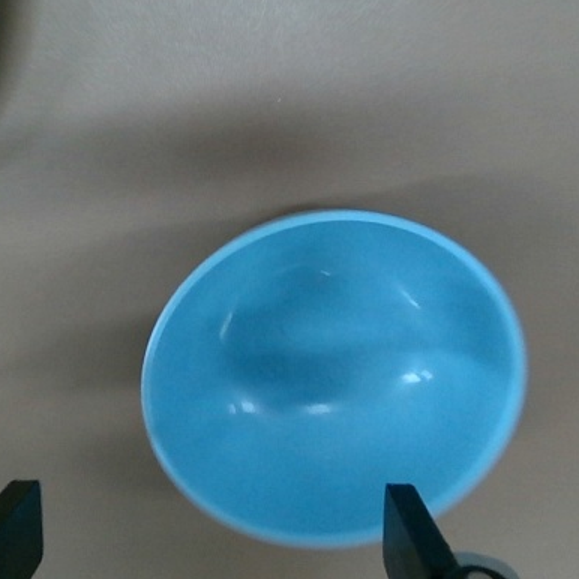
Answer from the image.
> Would a 0.24 m slot accommodate the blue bowl at x=335, y=359 widthwise? Write 1 for yes and 0 for no.
1
> What's the distance to the blue bowl at x=335, y=359 from the camera position? Measure in m. Answer in a sentence.
The camera is separated from the blue bowl at x=335, y=359 by 0.244 m.
